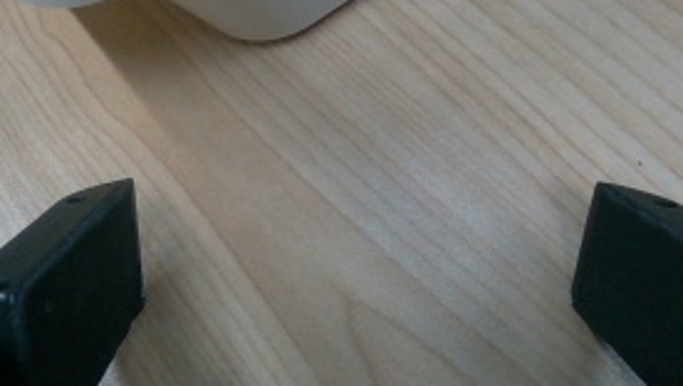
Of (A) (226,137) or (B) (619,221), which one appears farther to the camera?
(A) (226,137)

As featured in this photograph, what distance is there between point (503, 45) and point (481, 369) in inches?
2.98

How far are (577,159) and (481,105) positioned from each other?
2.3 cm

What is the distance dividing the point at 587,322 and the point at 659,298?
26 mm

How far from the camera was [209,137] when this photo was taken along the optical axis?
11.4cm

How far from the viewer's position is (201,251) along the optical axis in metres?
0.103

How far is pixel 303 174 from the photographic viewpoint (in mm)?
112

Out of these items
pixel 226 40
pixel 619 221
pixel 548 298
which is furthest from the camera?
pixel 226 40

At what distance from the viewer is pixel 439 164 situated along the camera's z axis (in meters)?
0.115

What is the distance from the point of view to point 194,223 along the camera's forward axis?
0.345 feet

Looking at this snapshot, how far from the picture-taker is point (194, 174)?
0.110 metres

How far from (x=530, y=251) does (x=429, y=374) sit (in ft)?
0.104

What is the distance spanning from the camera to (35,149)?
0.364 ft

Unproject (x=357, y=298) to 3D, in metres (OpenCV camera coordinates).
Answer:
(0.003, 0.019, 0.101)

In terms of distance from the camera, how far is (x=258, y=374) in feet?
0.306

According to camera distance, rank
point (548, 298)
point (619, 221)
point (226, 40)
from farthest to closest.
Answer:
point (226, 40)
point (548, 298)
point (619, 221)

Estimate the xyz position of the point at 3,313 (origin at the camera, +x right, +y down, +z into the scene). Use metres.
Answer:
(-0.036, 0.013, 0.055)

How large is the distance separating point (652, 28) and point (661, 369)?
3.70 inches

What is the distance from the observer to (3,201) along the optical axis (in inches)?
4.13

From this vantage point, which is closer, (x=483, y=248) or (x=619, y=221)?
(x=619, y=221)

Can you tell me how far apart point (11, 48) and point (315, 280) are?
3.65 inches

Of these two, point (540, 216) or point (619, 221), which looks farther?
point (540, 216)

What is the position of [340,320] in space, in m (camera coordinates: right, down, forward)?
(0.000, 0.023, 0.098)
